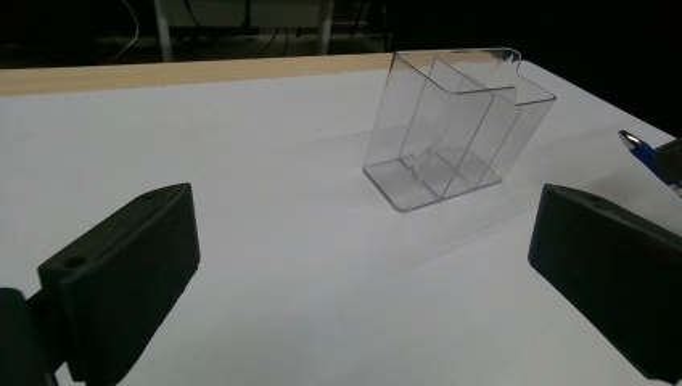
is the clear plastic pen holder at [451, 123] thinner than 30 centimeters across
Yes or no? yes
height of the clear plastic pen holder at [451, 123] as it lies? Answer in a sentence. I'd say 10 centimeters.
